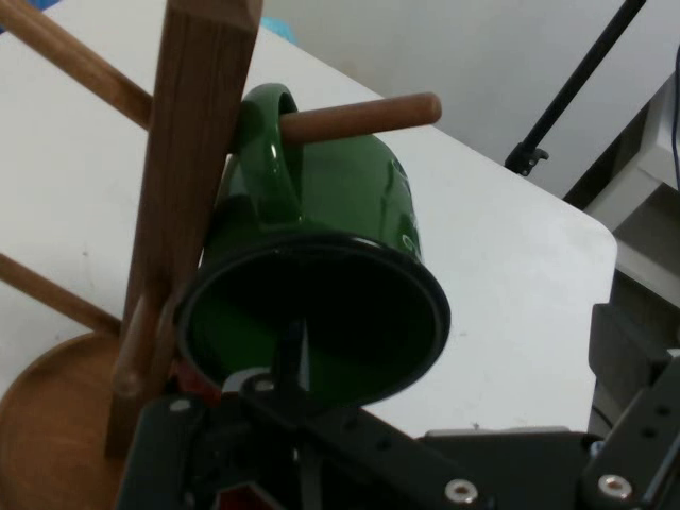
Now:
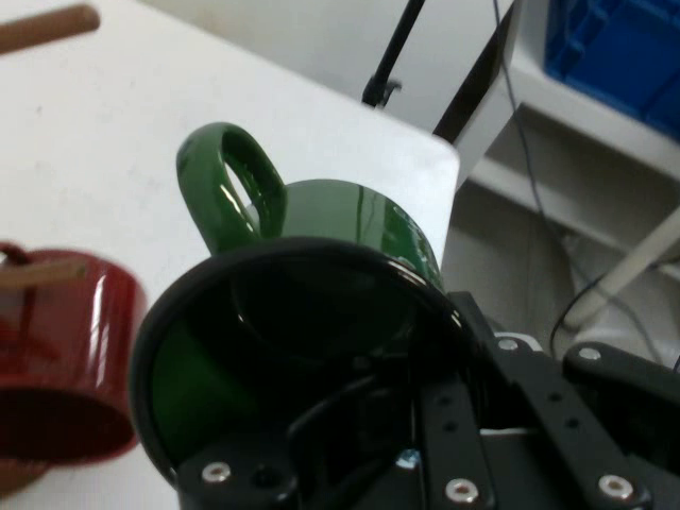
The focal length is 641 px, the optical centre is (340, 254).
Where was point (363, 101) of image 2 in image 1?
[507, 167]
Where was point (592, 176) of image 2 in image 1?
out of view
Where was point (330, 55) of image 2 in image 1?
[464, 116]
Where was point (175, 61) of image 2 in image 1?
hidden
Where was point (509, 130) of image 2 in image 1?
[638, 210]
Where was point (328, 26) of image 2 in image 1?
[468, 87]
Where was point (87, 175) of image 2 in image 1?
hidden
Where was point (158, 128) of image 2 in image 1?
hidden
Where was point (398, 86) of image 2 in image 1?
[545, 157]
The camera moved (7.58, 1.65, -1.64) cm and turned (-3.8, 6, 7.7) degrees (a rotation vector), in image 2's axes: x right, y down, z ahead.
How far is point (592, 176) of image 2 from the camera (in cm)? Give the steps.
In image 1: out of view, so can't triangulate
Depth by eye ≈ 131.3 cm
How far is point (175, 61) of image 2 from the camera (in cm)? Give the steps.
In image 1: hidden, so can't triangulate
Depth by eye ≈ 63.9 cm
